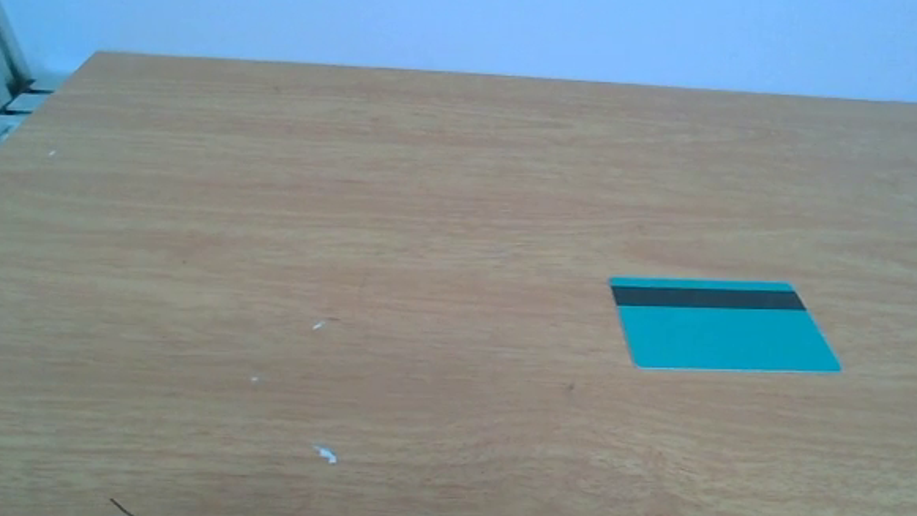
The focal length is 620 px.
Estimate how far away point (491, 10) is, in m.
0.39
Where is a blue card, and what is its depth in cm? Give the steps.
Location: (698, 324)
Endpoints: (623, 323), (817, 327)
Apparent span = sqrt((817 - 623)^2 + (327 - 323)^2) = 194 px
Real span ≈ 8.6 cm
Distance from the camera = focal length * real span / apparent span = 620 * 8.6 / 194 = 27.5 cm
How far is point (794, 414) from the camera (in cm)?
23.1
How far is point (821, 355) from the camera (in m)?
0.25
